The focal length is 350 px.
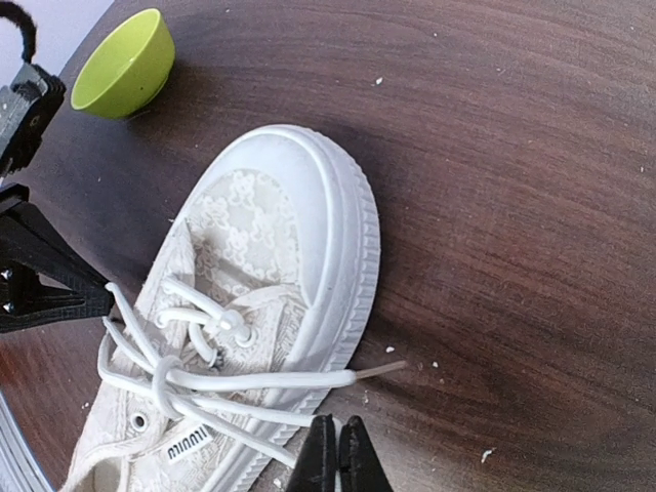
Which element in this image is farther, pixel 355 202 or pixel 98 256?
pixel 98 256

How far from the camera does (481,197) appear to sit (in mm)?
155

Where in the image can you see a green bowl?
[123,65]

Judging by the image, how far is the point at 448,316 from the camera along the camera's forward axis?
5.74 inches

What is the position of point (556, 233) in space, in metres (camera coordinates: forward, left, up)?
(0.139, -0.104, 0.005)

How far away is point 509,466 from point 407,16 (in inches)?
10.65

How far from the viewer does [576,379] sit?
0.389 feet

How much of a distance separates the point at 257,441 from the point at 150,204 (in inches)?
7.24

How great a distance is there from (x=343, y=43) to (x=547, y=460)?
0.878 ft

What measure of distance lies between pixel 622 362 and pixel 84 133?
48.0 cm

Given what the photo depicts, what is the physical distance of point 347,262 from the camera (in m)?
0.13

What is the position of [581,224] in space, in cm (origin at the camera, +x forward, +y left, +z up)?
(13.6, -11.8, 0.9)

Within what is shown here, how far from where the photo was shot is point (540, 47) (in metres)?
0.17

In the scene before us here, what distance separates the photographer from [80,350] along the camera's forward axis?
0.706ft

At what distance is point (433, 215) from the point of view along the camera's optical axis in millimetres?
161

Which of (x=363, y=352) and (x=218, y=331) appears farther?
(x=363, y=352)

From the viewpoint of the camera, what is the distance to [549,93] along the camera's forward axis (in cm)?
15.7
